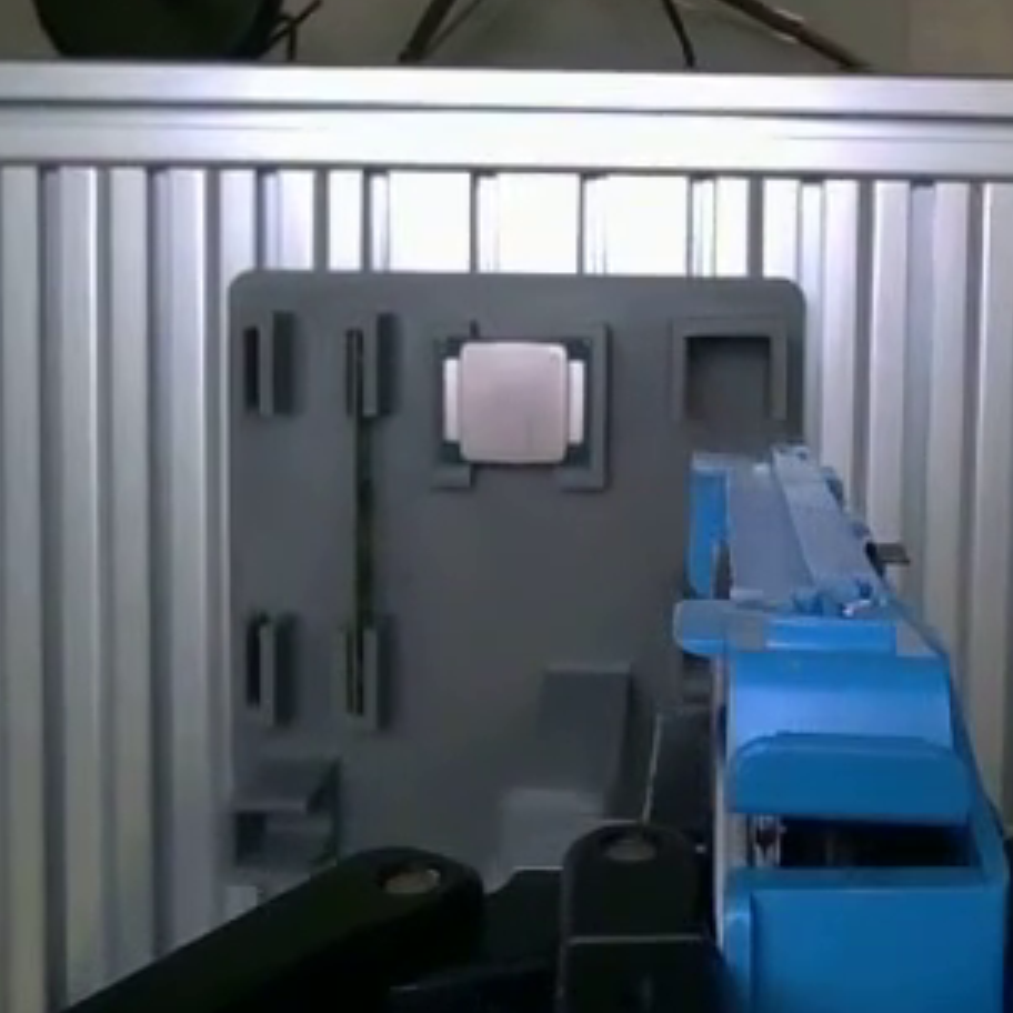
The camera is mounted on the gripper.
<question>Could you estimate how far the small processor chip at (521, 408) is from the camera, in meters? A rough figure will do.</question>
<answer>Around 0.46 meters.</answer>
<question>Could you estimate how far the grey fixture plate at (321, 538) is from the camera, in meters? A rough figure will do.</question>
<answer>Around 0.47 meters.</answer>
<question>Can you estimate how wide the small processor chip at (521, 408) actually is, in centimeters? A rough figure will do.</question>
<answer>The small processor chip at (521, 408): about 5 centimeters.</answer>
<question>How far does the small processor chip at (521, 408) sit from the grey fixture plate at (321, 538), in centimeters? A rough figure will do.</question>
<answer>Approximately 9 centimeters.</answer>
